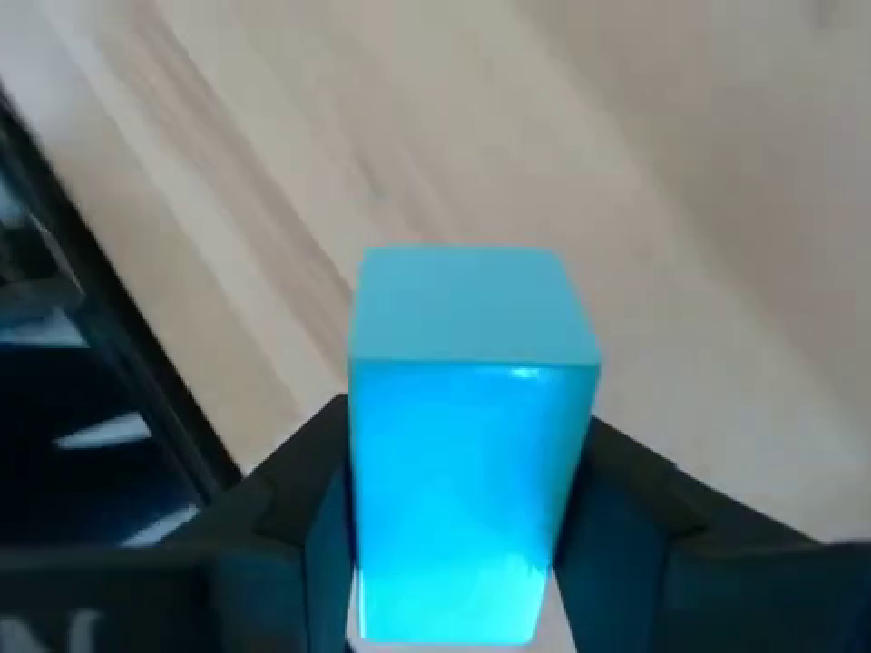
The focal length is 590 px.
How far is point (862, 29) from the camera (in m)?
0.133
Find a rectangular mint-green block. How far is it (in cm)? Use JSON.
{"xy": [474, 356], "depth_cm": 6.9}
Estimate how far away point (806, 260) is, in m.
0.144
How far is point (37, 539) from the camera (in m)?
0.256
